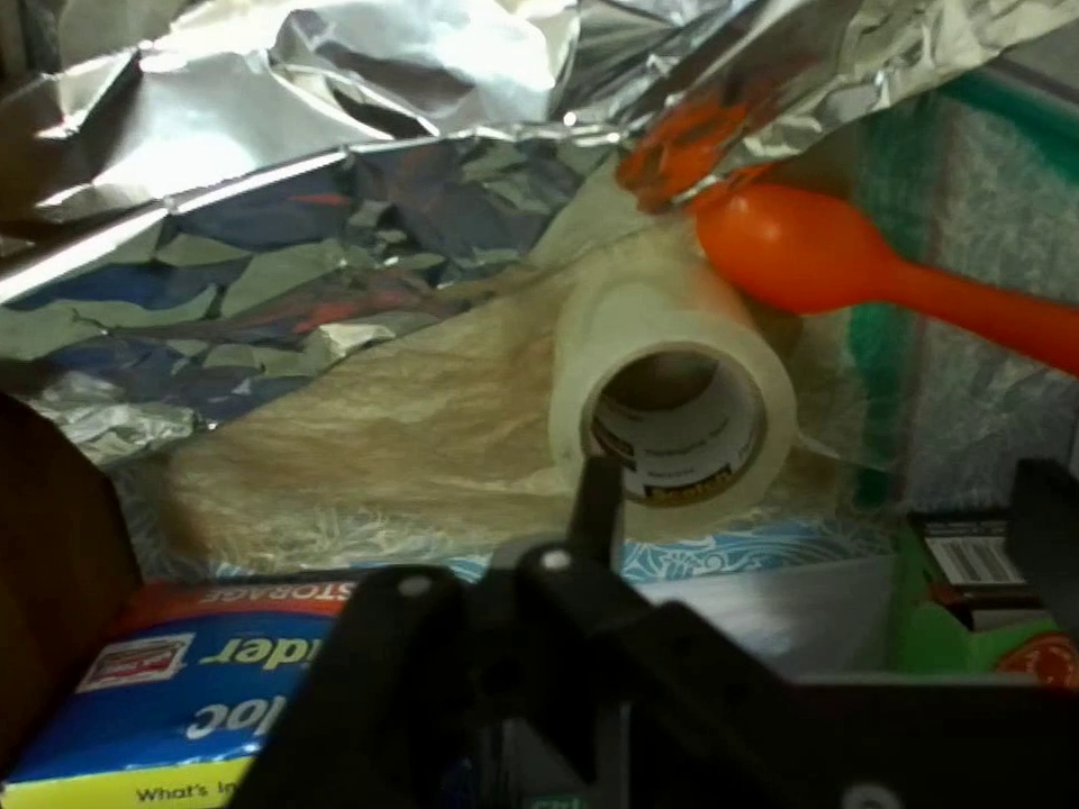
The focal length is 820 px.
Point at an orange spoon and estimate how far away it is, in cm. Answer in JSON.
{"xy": [792, 245], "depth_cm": 21.5}
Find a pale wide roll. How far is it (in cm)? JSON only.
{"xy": [672, 394], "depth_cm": 23.6}
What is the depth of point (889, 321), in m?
0.23
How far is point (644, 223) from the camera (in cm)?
20.8
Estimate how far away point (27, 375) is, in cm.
18.7
